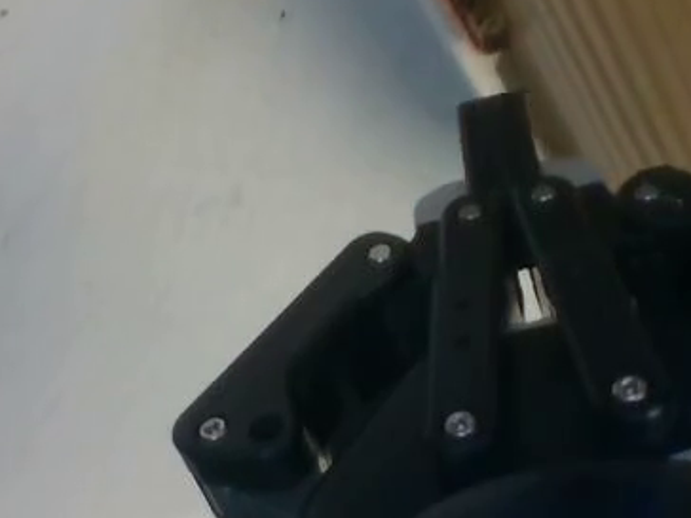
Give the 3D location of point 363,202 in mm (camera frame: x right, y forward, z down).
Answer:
(8, 534, -26)

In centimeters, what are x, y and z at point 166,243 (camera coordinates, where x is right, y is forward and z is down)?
(-8.2, 52.5, -0.7)

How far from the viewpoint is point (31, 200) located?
0.50 metres

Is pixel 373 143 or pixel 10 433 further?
pixel 10 433

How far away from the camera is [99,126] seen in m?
0.49

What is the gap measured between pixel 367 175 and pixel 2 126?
158mm

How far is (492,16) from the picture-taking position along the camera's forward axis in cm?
32.5

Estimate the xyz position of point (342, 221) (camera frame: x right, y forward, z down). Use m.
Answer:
(-0.001, 0.538, -0.018)

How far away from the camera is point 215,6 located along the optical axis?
1.532 ft

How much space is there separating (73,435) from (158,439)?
43 millimetres

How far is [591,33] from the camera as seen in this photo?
30.2cm

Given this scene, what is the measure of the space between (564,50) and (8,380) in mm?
343

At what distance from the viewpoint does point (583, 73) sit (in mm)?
317

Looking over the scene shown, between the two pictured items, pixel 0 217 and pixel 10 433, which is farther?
pixel 10 433

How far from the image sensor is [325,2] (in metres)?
0.47

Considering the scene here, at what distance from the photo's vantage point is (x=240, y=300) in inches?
21.75

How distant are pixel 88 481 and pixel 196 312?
0.392 feet

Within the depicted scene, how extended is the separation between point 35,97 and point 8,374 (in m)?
0.15

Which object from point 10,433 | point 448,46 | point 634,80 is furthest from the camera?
point 10,433

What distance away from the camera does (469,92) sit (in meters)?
0.51

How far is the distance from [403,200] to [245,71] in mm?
100

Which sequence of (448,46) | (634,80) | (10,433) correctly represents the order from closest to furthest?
(634,80) < (448,46) < (10,433)

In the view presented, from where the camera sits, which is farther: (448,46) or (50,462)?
(50,462)
